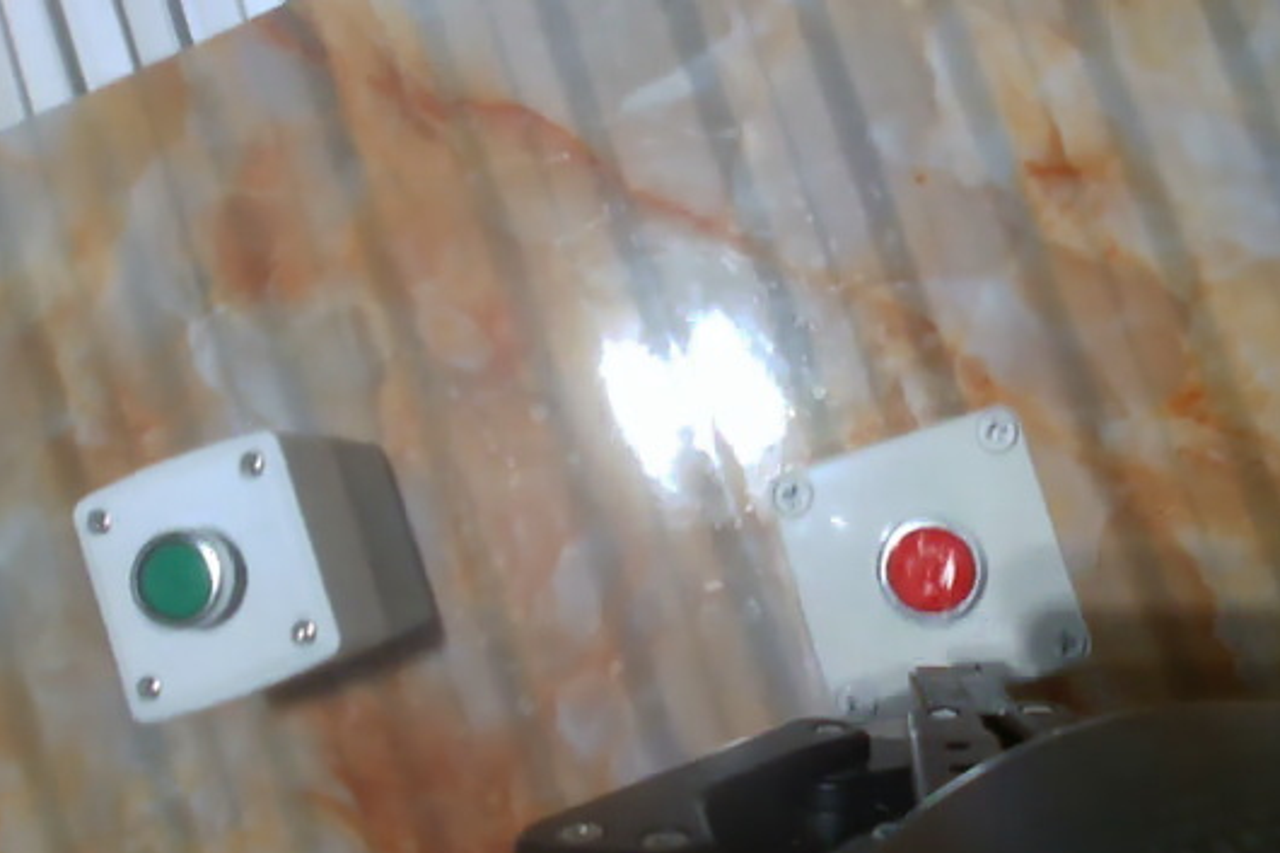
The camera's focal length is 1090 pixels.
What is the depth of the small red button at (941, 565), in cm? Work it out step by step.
Real size ~ 2.4 cm
Edge pixels: (892, 590), (972, 550)
Apparent size = sqrt((972 - 892)**2 + (590 - 550)**2) = 89 px
Depth = focal length * real size / apparent size = 1090 * 2.4 / 89 = 29.4 cm
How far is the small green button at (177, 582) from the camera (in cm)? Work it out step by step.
Real size ~ 2.5 cm
Edge pixels: (177, 537), (177, 622)
Apparent size = 622 - 537 = 85 px
Depth = focal length * real size / apparent size = 1090 * 2.5 / 85 = 32.1 cm
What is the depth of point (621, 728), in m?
0.395
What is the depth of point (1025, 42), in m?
0.395
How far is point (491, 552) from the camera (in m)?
0.402
